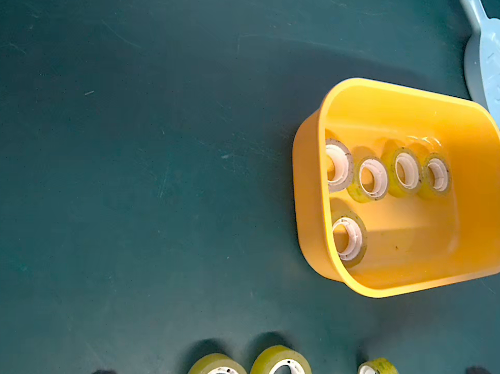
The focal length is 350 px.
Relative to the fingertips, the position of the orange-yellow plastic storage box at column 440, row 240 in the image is higher.
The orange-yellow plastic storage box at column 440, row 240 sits 34 cm from the gripper's fingertips.
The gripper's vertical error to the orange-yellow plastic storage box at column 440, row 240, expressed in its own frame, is 15 cm down.
